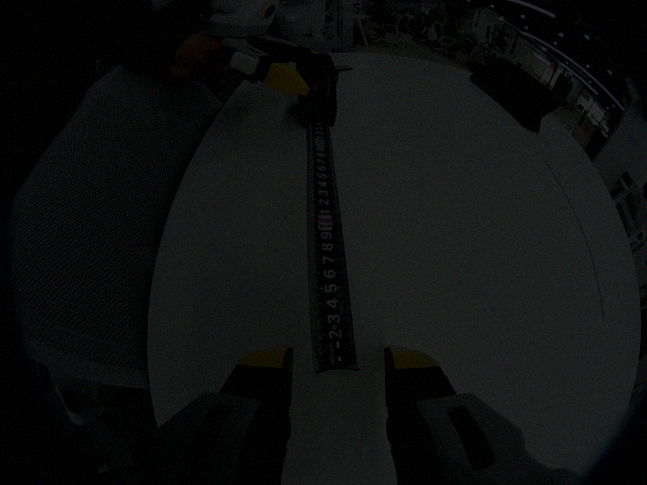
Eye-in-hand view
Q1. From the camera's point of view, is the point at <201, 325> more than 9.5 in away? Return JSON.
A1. {"answer": false}

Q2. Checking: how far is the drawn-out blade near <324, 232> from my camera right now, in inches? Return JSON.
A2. {"answer_in": 6.1}

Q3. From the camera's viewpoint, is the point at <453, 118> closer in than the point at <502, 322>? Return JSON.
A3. {"answer": false}

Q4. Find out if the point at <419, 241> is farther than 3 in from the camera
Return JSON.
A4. {"answer": true}

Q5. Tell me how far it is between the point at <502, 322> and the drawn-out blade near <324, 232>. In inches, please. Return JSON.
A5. {"answer_in": 6.6}

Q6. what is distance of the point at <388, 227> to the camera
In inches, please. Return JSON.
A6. {"answer_in": 6.6}

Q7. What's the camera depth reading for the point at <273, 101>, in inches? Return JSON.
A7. {"answer_in": 10.6}

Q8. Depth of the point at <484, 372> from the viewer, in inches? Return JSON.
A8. {"answer_in": 4.5}

